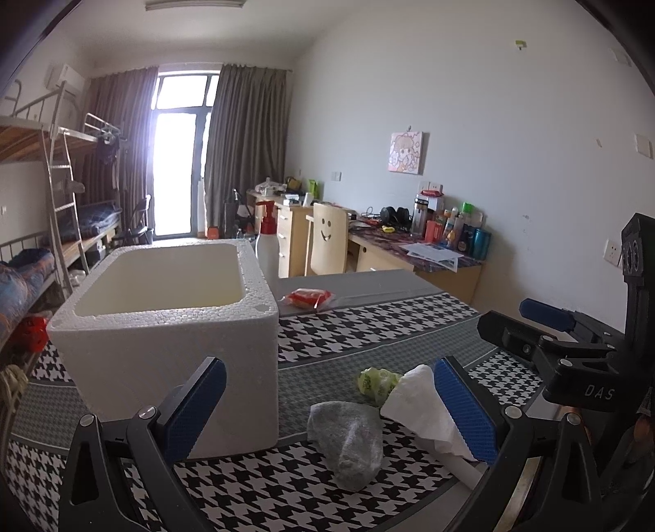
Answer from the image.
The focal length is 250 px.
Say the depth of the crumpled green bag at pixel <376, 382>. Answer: ~0.275 meters
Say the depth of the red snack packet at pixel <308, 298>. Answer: ~0.465 meters
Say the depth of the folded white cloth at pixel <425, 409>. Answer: ~0.242 meters
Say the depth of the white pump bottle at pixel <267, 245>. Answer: ~0.374 meters
